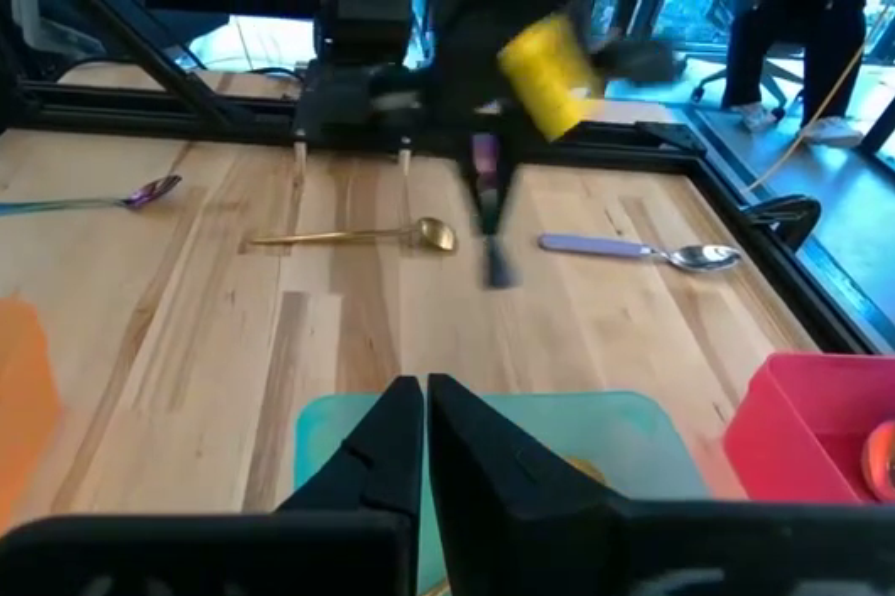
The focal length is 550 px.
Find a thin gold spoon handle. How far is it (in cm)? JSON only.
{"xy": [330, 237], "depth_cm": 47.0}
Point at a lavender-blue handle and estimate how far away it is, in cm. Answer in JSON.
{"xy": [576, 243], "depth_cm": 48.3}
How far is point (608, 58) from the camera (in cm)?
25.7
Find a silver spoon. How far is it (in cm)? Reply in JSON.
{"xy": [696, 259], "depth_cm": 47.6}
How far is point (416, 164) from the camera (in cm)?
57.4
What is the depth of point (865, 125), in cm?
279.0
